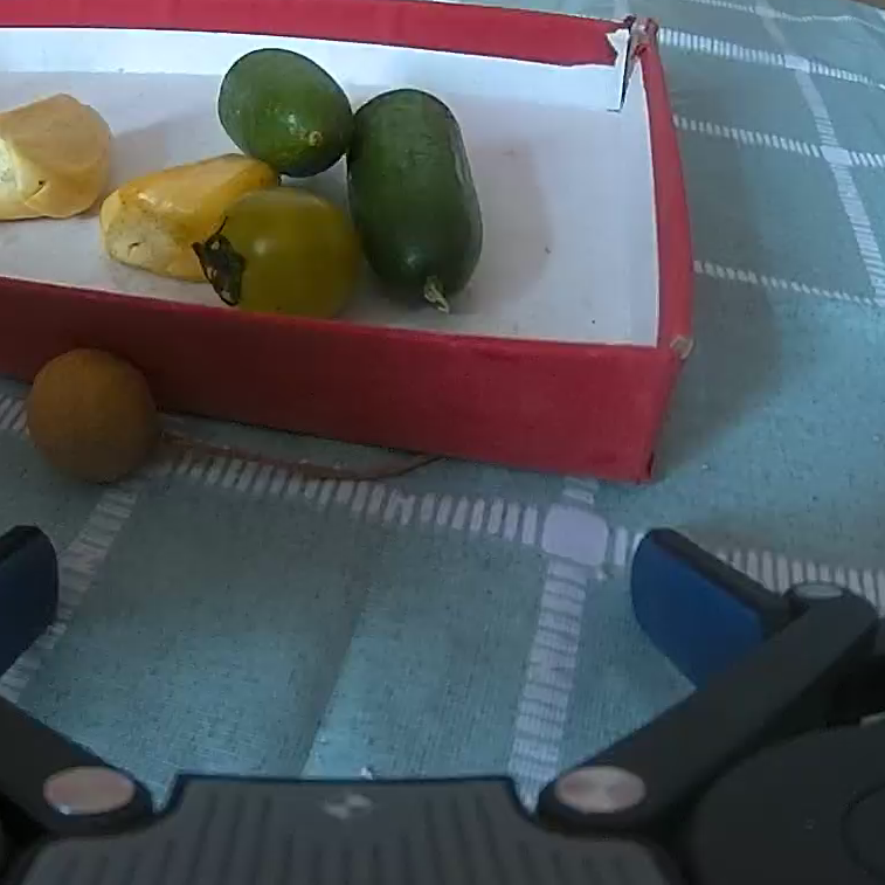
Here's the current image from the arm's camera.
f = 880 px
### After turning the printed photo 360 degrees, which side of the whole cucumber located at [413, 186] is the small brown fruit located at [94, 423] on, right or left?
left

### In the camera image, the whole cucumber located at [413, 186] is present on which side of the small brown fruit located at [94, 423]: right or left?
right

